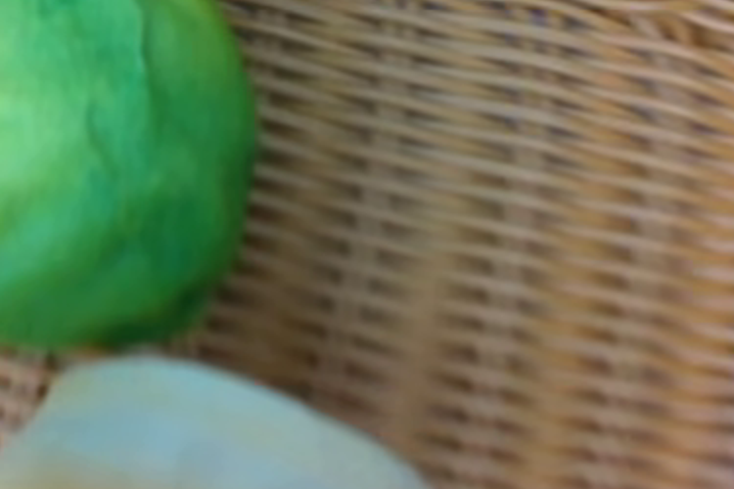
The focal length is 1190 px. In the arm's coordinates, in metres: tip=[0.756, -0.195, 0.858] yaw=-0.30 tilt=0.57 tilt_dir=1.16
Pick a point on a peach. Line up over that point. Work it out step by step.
Peach: pixel (196, 466)
Going straight down, the gripper lands at: (240, 375)
Offset right in the image ≈ -0.007 m
Offset up in the image ≈ -0.012 m
Image right, in the arm's axes = (cos(yaw), sin(yaw)) = (cos(-0.30), sin(-0.30)) = (0.955, -0.296)
Image up, in the arm's axes = (-sin(yaw), cos(yaw)) = (0.296, 0.955)
Move = offset right · image right + offset up · image up = -0.007 · (0.955, -0.296) + (-0.012) · (0.296, 0.955) = (-0.010, -0.009) m
Goal = tip + move = (0.756, -0.195) + (-0.010, -0.009) = (0.746, -0.204) m
Length of the move = √((-0.010)² + (-0.009)²) = 0.013 m
Lined up to begin with (within 0.02 m)? 0.013 < 0.02, so yes
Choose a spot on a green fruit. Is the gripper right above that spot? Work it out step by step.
Green fruit: pixel (20, 77)
Going straight down, the gripper lands at: (240, 375)
Offset right in the image ≈ -0.032 m
Offset up in the image ≈ 0.041 m
Image right, in the arm's axes = (cos(yaw), sin(yaw)) = (cos(-0.30), sin(-0.30)) = (0.955, -0.296)
Image up, in the arm's axes = (-sin(yaw), cos(yaw)) = (0.296, 0.955)
Move = offset right · image right + offset up · image up = -0.032 · (0.955, -0.296) + 0.041 · (0.296, 0.955) = (-0.018, 0.049) m
Goal = tip + move = (0.756, -0.195) + (-0.018, 0.049) = (0.738, -0.146) m
Length of the move = √((-0.018)² + 0.049²) = 0.052 m
Lined up (within 0.02 m)? 0.052 ≥ 0.02, so no
